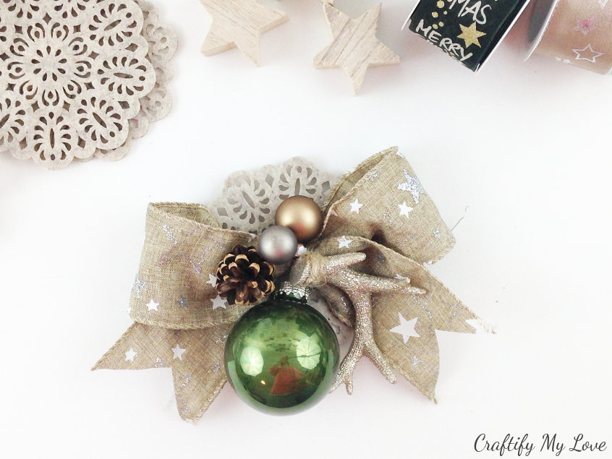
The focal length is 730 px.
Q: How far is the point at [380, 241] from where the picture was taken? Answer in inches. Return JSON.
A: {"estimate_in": 15.8}
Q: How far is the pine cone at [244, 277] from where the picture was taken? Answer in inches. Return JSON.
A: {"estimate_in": 14.6}
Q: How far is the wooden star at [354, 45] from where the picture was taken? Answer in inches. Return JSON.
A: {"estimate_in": 15.7}
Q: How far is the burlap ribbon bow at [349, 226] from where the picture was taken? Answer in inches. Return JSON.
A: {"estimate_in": 15.5}
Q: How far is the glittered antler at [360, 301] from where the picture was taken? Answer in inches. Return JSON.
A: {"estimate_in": 15.6}
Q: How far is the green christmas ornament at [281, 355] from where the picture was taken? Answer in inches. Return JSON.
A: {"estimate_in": 14.3}
